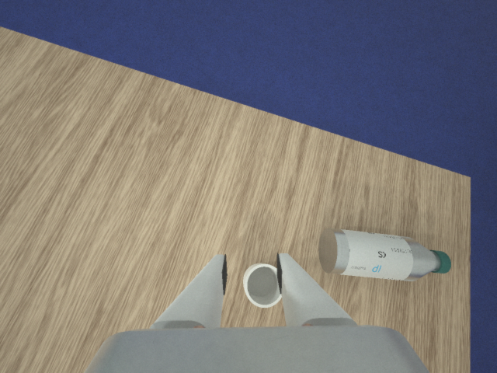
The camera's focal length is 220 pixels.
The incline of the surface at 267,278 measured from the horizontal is 0°.
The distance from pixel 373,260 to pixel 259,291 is 5.8 inches.
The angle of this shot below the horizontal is 73°.
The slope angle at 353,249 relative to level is 4°.
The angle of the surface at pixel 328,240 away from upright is 0°.
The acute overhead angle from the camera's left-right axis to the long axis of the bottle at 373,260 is 6°.
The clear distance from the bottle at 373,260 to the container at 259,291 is 2.5 inches.
